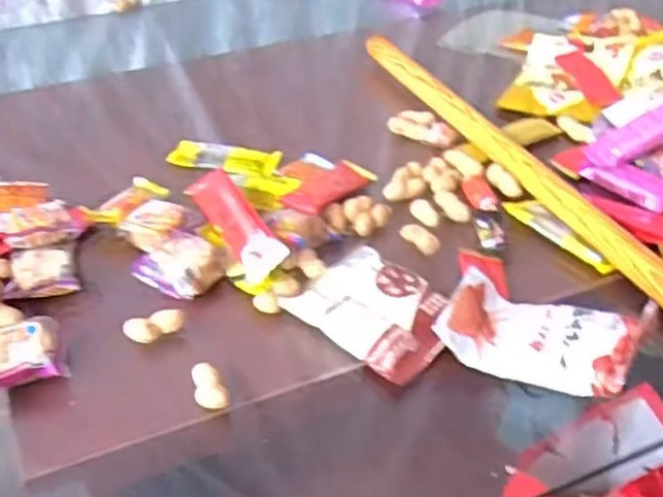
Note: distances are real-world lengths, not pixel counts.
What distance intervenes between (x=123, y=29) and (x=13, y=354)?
606 mm

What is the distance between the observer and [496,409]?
0.88 metres

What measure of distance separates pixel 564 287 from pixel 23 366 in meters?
0.39

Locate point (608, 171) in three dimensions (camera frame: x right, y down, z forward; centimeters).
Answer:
(23.6, -6.6, 65.1)

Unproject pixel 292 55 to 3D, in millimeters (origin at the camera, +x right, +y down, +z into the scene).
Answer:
(-57, -281, 1101)

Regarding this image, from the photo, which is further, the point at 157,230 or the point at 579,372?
the point at 157,230

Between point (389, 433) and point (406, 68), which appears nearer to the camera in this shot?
point (406, 68)

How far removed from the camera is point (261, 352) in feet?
1.71

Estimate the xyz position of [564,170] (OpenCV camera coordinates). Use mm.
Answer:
(202, -68, 663)

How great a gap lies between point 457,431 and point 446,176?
1.185 feet

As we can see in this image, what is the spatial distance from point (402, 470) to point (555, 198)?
0.40 meters

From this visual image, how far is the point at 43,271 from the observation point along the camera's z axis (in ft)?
1.77

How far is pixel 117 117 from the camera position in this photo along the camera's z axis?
1.05 m

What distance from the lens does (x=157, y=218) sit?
0.58m

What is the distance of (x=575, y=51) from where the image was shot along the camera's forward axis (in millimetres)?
802

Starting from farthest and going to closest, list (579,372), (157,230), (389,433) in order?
1. (389,433)
2. (157,230)
3. (579,372)

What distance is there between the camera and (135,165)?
110.0 centimetres

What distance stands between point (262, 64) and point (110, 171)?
0.27 m

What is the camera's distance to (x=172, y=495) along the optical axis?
74.6 centimetres

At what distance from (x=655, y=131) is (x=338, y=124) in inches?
24.63

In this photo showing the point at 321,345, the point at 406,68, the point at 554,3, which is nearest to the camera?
the point at 321,345

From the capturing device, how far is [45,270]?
0.54m

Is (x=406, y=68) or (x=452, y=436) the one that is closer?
(x=406, y=68)
